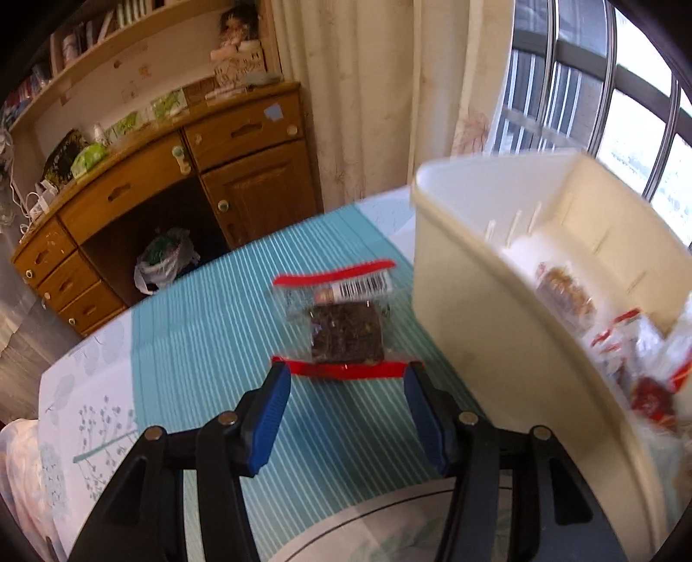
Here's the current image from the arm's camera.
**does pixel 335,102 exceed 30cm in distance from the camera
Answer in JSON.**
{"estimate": true}

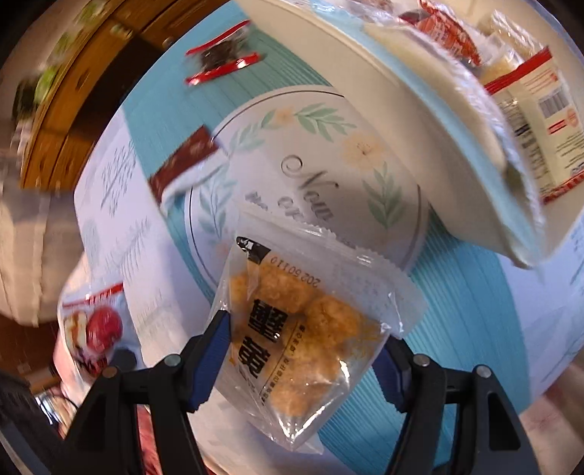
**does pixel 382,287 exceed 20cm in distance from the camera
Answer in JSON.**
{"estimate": false}

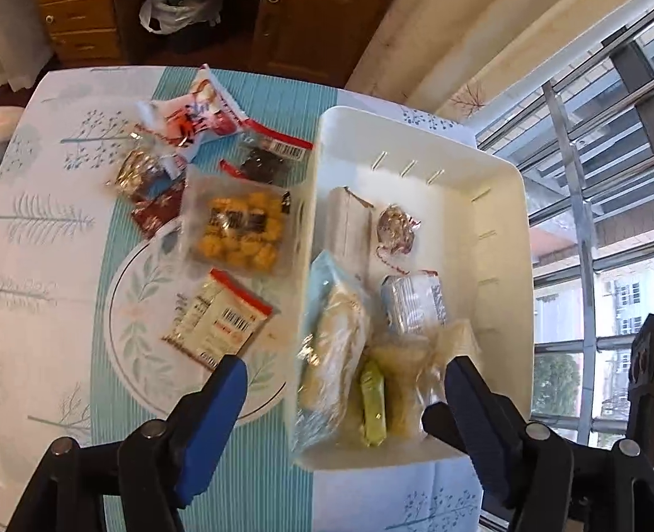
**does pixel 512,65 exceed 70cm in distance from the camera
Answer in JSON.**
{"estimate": false}

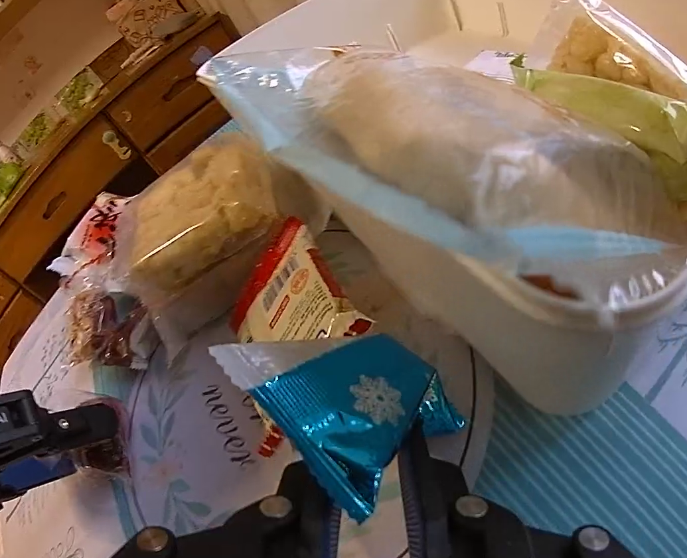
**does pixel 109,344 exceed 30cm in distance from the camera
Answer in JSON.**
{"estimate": false}

